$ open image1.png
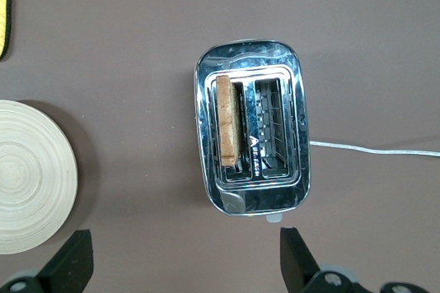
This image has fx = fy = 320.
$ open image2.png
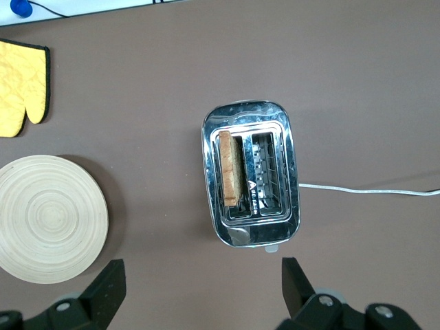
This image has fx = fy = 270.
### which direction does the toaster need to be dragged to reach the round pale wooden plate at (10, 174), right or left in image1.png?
left

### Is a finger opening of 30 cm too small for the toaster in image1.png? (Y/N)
N.

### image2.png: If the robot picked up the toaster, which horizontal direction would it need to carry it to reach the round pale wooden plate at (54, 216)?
left

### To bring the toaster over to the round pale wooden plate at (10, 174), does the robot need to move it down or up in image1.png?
down

